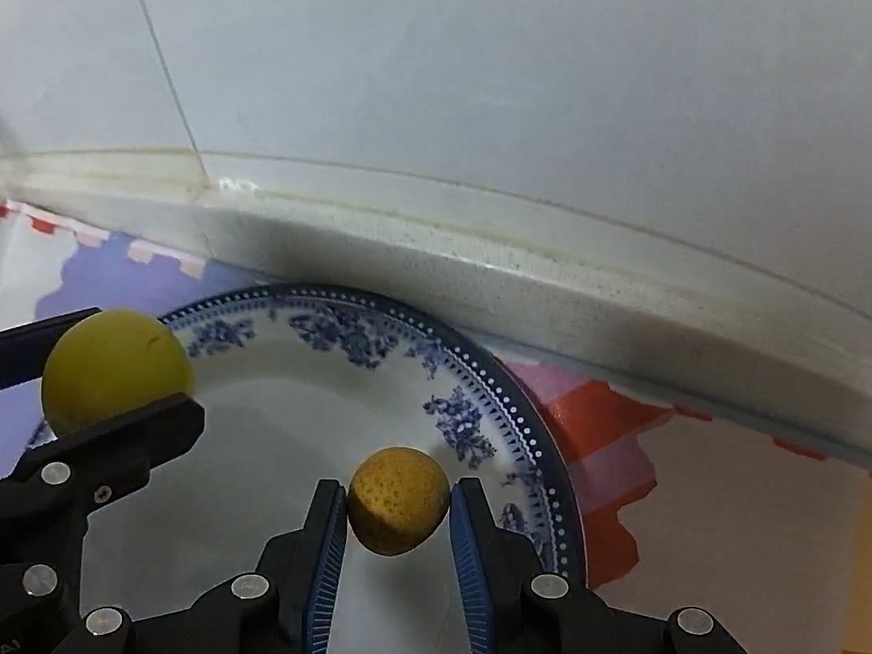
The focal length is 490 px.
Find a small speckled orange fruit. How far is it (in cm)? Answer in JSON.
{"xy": [399, 511], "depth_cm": 11.2}
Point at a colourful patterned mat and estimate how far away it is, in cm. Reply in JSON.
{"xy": [752, 531], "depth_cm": 12.9}
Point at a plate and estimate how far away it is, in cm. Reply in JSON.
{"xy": [472, 419], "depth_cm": 16.1}
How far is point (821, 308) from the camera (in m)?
0.12
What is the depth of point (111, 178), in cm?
22.9
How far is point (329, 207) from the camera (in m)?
0.18
